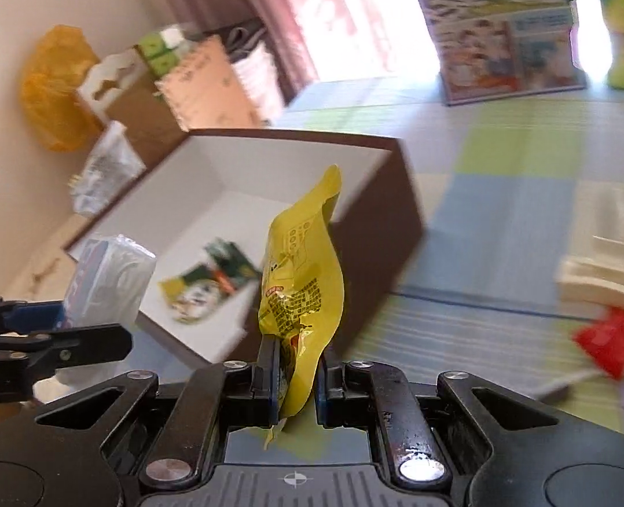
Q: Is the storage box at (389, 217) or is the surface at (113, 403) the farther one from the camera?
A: storage box at (389, 217)
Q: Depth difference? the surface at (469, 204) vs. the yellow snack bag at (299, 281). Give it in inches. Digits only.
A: 12.3
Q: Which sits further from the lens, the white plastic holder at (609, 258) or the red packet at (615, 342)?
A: white plastic holder
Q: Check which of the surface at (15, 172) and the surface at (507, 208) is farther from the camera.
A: surface at (15, 172)
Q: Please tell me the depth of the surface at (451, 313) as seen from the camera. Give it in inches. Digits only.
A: 14.3
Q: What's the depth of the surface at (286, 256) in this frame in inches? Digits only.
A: 5.2
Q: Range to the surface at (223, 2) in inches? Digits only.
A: 65.2
